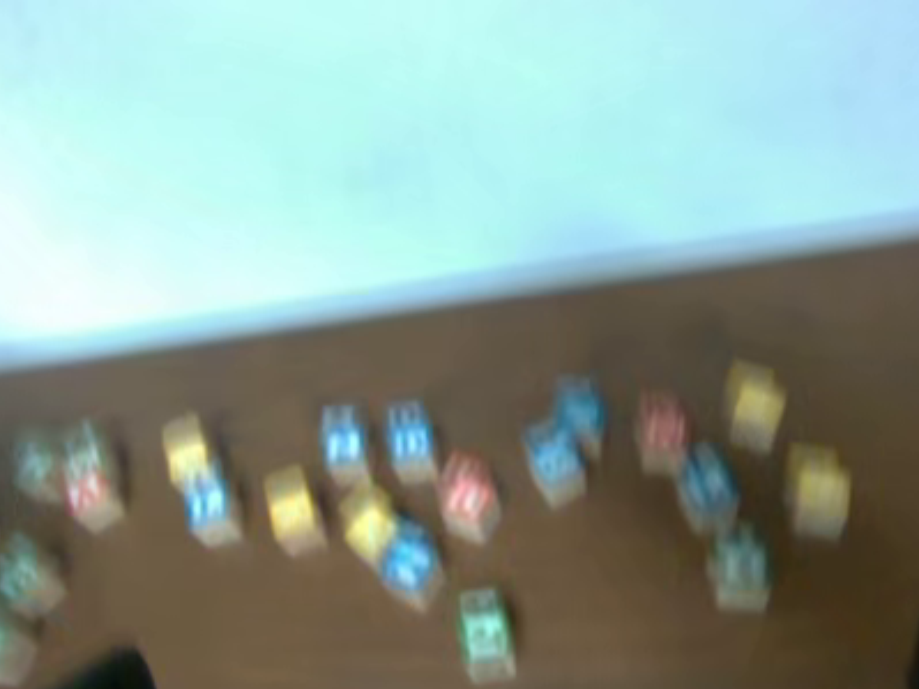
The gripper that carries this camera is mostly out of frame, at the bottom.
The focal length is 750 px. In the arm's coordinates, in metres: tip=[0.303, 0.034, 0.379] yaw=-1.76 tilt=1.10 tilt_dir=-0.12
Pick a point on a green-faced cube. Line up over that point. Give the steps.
Green-faced cube: at (487, 644)
Spot straight below the gripper: below the picture
Offset right in the picture: about -0.064 m
Offset up in the picture: about 0.142 m
Picture right, in the arm's axes = (cos(yaw), sin(yaw)) = (cos(-1.76), sin(-1.76)) = (-0.188, -0.982)
Picture up, in the arm's axes = (-sin(yaw), cos(yaw)) = (0.982, -0.188)
Move = offset right * picture right + offset up * picture up = -0.064 * (-0.188, -0.982) + 0.142 * (0.982, -0.188) = (0.151, 0.036) m
New position = tip + move = (0.303, 0.034) + (0.151, 0.036) = (0.454, 0.070) m
Distance to move = sqrt(0.151^2 + 0.036^2) = 0.155 m
Already lined up (within 0.02 m)? 0.155 >= 0.02, so no
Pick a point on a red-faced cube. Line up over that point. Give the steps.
Red-faced cube: at (466, 485)
Spot straight below the gripper: below the picture
Offset right in the picture: about -0.080 m
Offset up in the picture: about 0.255 m
Picture right, in the arm's axes = (cos(yaw), sin(yaw)) = (cos(-1.76), sin(-1.76)) = (-0.188, -0.982)
Picture up, in the arm's axes = (-sin(yaw), cos(yaw)) = (0.982, -0.188)
Move = offset right * picture right + offset up * picture up = -0.080 * (-0.188, -0.982) + 0.255 * (0.982, -0.188) = (0.265, 0.031) m
New position = tip + move = (0.303, 0.034) + (0.265, 0.031) = (0.568, 0.065) m
Distance to move = sqrt(0.265^2 + 0.031^2) = 0.267 m
Already lined up (within 0.02 m)? 0.267 >= 0.02, so no
